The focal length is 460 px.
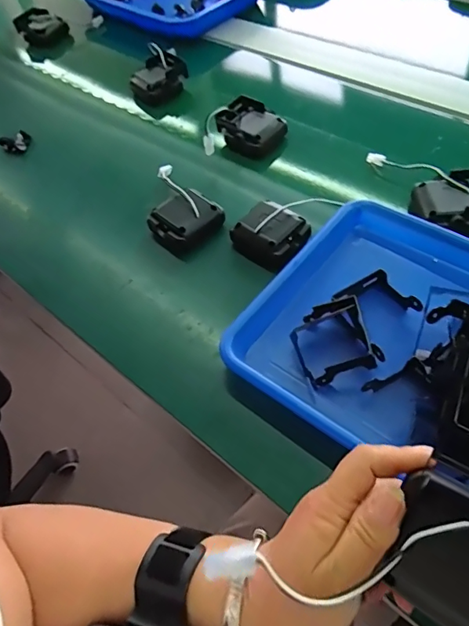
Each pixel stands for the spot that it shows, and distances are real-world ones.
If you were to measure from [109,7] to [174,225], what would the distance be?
683 millimetres

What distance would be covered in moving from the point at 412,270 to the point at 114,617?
393mm

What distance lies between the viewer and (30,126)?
27.45 inches

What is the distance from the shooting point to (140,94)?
2.328 ft

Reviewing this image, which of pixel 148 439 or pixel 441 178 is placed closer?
pixel 441 178

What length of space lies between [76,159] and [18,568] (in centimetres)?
52.9

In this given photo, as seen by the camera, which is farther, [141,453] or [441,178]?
[141,453]

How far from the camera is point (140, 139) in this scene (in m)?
0.661

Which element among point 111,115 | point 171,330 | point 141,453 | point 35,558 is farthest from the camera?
point 141,453

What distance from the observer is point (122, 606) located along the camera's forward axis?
0.942 ft

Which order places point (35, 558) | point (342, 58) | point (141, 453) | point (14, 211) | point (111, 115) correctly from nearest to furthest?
point (35, 558) → point (14, 211) → point (111, 115) → point (342, 58) → point (141, 453)

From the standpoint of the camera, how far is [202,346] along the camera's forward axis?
0.435 m

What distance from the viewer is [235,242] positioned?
501mm

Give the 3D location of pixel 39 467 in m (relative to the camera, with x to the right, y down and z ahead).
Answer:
(-0.461, 0.363, 1.128)

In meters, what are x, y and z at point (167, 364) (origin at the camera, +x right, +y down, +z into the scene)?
(-0.061, 0.046, 0.424)

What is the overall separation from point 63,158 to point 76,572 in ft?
1.805

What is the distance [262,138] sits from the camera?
0.590 meters

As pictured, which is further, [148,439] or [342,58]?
[148,439]

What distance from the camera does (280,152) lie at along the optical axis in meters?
0.635

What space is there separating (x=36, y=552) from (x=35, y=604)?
0.029 meters

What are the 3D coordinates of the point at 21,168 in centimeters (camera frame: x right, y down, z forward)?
(-30.1, -20.5, 65.0)

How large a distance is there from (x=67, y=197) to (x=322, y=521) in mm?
516

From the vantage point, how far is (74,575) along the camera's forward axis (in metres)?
0.293
